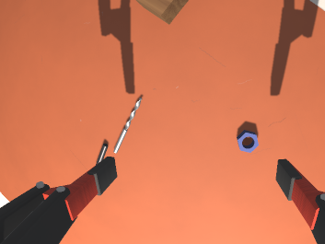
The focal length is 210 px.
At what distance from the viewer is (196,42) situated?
15.8 cm

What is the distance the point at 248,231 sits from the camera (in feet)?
0.610

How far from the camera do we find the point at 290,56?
14.1 centimetres

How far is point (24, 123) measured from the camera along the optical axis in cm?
22.4

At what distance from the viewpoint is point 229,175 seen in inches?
6.94

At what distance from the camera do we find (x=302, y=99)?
146 millimetres

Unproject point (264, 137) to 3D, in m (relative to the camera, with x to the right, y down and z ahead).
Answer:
(0.086, 0.014, 0.161)

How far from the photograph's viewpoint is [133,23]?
0.549 feet

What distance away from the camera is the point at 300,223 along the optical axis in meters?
0.171

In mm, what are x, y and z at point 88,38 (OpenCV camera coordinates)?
(-73, -76, 180)

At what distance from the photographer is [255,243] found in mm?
188

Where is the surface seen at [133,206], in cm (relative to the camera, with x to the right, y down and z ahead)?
(-3.4, 8.7, 20.8)
